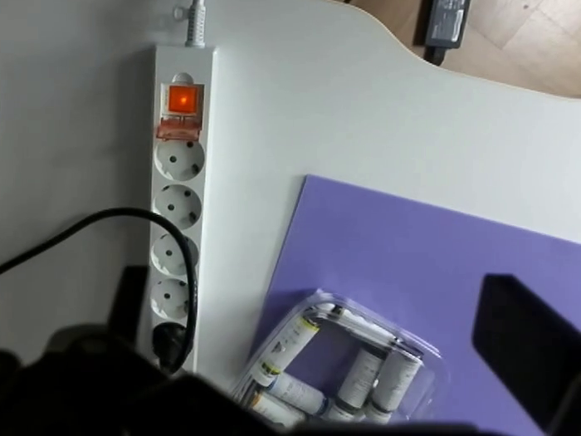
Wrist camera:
Question: Which is closer to the camera if you compare the point at 505,300 and the point at 396,325? Tell me briefly.
Answer: The closer one is the point at 505,300.

Question: Which is closer to the camera if you compare the point at 124,50 and the point at 471,312? Tell me briefly.
Answer: The closer one is the point at 124,50.

Question: Quick one: depth of the point at 106,48? Tell me briefly.
Answer: Maybe 487mm.

